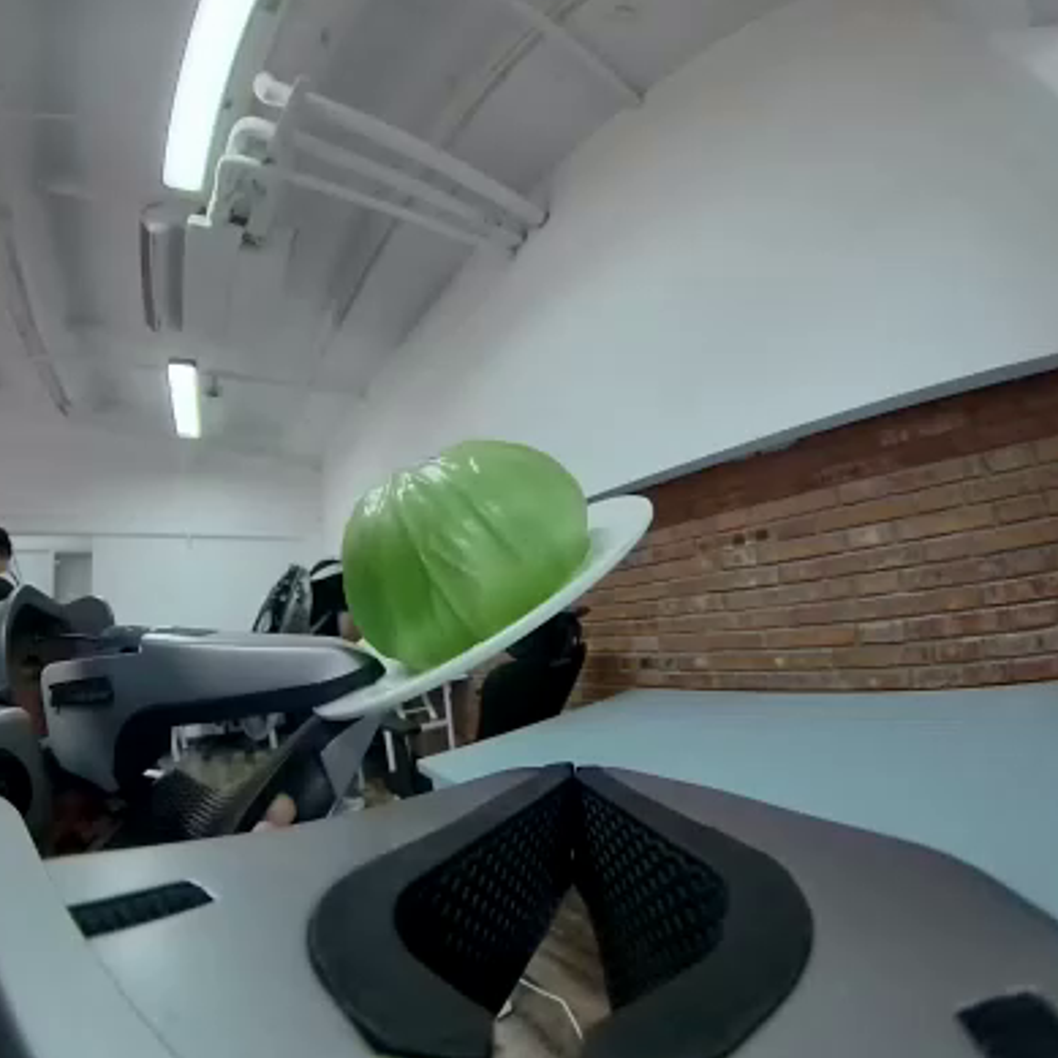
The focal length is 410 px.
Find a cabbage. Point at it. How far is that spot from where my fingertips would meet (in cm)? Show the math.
Where the fingertips would meet: at (549, 754), depth ≈ 10.7 cm
Cabbage: at (452, 548), depth ≈ 10.7 cm
Ahead = object depth − fingertip depth = 10.7 − 10.7 = 0.0 cm
Right of the fingertips ≈ -2.6 cm
Down from the fingertips ≈ -5.6 cm
Total distance = √(ahead² + right² + down²) = √(0.0² + (-2.6)² + (-5.6)²) = 6.2 cm
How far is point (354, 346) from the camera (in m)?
2.631
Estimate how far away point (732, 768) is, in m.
0.620
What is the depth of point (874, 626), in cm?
85.1
